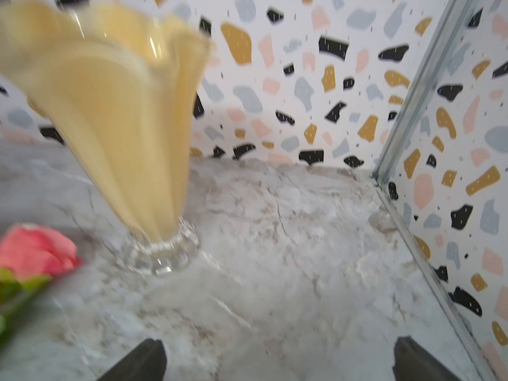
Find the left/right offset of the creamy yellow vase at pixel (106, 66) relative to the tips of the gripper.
Maybe 9.9cm left.
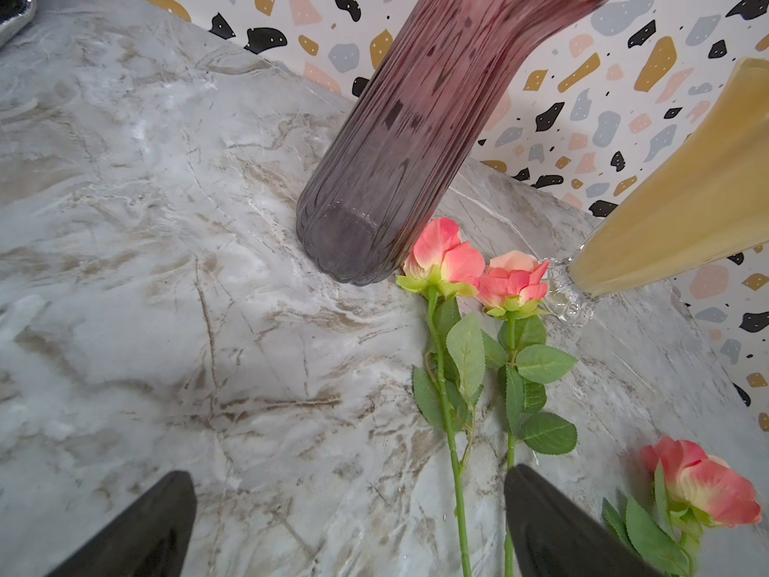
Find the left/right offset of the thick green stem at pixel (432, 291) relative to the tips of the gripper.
Maybe 7.5cm right.
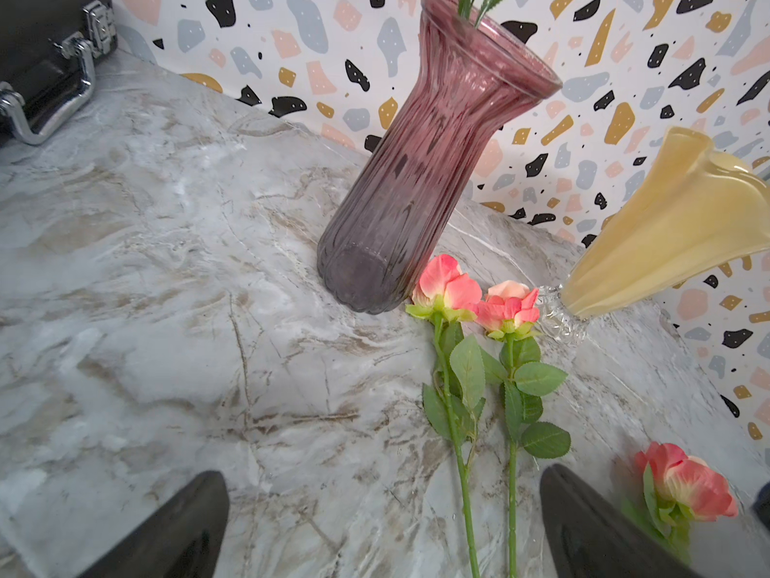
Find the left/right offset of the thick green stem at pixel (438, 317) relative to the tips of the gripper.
Maybe 5.6cm right.
